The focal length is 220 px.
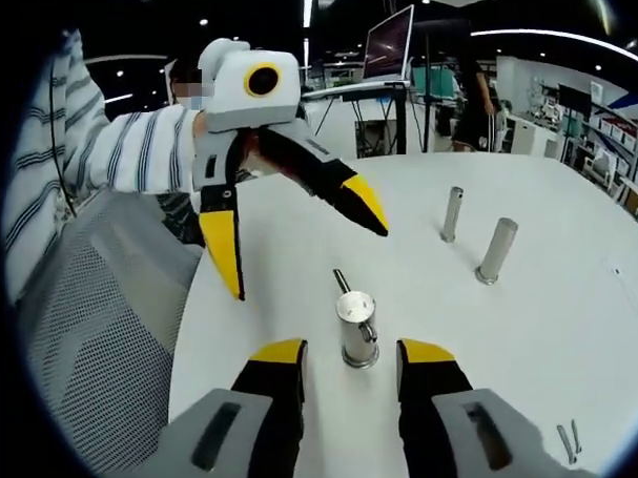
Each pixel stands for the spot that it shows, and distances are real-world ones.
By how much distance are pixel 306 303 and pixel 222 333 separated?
3.28 inches

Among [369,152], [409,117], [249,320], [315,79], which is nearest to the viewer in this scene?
[249,320]

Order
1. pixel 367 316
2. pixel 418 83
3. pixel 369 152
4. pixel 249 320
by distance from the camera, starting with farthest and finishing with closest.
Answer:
pixel 369 152 → pixel 418 83 → pixel 249 320 → pixel 367 316

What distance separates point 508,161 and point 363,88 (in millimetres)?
441

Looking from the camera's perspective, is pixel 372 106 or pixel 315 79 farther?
pixel 315 79

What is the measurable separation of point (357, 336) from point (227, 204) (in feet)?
0.340

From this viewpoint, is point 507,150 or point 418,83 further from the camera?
point 507,150

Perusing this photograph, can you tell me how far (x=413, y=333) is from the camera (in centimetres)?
14.8

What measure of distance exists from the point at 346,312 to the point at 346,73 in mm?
5953

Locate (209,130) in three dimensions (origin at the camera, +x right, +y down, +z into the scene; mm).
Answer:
(-86, -82, 141)

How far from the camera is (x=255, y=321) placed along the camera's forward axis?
18.1 centimetres

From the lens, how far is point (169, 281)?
224mm

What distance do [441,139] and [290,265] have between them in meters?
3.612

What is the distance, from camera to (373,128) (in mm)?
2082

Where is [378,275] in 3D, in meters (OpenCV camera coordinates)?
(0.056, 0.035, 0.202)

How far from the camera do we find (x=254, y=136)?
0.562ft

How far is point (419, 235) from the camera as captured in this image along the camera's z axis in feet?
0.778

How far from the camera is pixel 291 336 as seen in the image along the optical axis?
16.4 cm

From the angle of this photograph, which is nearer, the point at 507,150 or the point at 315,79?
the point at 507,150

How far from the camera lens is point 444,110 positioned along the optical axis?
267.6 cm

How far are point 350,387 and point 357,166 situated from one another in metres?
0.399

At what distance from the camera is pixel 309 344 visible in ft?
0.517

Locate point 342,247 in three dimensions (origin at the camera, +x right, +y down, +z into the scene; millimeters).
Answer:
(25, 9, 242)
